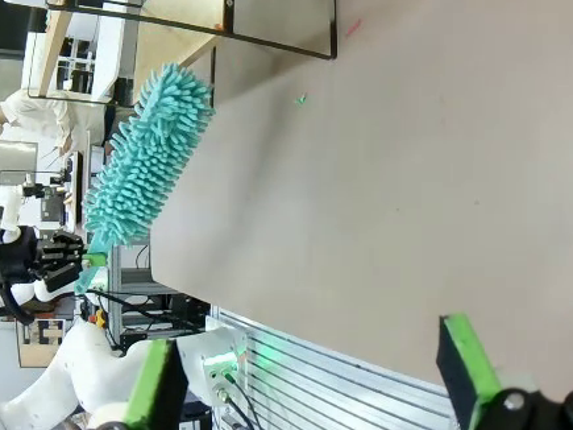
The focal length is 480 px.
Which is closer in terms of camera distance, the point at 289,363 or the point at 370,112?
the point at 370,112

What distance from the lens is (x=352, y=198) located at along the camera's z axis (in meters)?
0.564

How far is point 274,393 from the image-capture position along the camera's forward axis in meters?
0.989

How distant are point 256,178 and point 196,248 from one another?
290 mm

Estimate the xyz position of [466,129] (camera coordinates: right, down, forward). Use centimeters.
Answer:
(17.1, -7.9, 42.1)

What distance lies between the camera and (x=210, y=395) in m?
1.087

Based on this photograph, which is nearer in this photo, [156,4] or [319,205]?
[319,205]

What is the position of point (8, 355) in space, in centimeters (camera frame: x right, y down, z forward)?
(-353.0, 182.2, 512.8)

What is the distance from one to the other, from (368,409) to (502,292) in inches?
17.18

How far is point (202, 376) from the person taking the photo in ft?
3.514

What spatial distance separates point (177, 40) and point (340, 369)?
60.5cm

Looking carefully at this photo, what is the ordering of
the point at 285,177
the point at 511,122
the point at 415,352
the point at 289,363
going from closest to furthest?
the point at 511,122 < the point at 415,352 < the point at 285,177 < the point at 289,363

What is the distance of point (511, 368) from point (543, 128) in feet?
0.693

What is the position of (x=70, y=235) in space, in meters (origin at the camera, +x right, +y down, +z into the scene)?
(-0.362, 0.037, 0.737)

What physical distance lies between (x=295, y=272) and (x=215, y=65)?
488mm

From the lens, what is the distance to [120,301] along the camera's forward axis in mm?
2530

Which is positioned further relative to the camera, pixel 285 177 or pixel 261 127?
pixel 261 127

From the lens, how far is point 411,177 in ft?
1.588

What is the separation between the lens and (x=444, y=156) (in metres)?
0.446

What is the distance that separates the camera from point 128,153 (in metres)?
0.623

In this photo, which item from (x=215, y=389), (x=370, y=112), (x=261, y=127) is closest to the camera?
(x=370, y=112)

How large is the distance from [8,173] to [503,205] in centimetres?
635.1

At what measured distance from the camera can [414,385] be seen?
658mm
